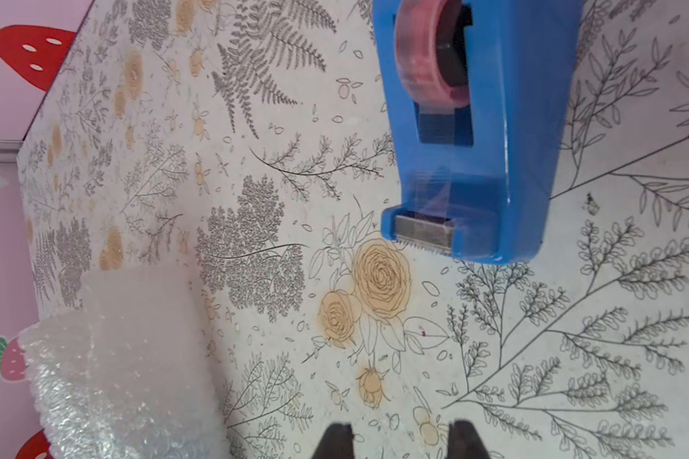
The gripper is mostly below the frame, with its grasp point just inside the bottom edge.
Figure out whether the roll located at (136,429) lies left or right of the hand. left
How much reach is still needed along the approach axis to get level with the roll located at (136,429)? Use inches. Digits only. 5.0
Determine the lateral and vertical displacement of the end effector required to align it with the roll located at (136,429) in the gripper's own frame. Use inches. left 6.8 and down 6.3
